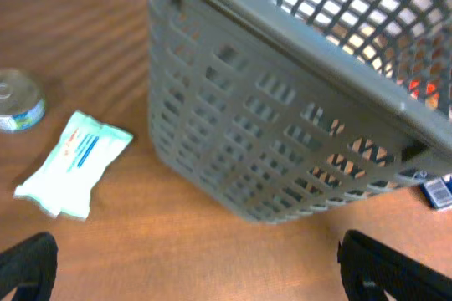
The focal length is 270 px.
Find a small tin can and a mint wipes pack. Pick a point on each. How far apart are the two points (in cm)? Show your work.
Small tin can: pixel (6, 93), depth: about 33.6 cm
Mint wipes pack: pixel (93, 141), depth: about 34.0 cm
Offset across the image: about 12.4 cm
Depth offset = 34.0 - 33.6 = 0.4 cm
Distance = sqrt(offset across the image^2 + depth offset^2) = sqrt(12.4^2 + 0.4^2) = 12.4 cm
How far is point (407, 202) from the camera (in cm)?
48.3
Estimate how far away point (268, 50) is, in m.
0.15
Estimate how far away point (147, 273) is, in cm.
31.0
